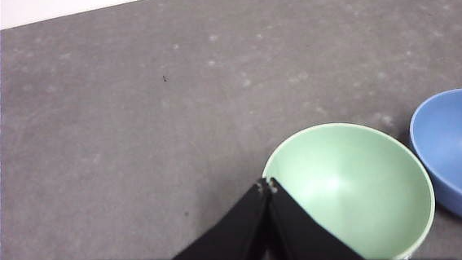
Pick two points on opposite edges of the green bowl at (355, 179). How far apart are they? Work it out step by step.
Physical size ≈ 14.8 cm
Edges: (297, 133), (425, 236)
Size in pixels = √((425 - 297)² + (236 - 133)²) = 164 px
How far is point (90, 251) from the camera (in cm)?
38.1
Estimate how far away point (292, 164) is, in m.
0.381
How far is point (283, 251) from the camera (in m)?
0.089
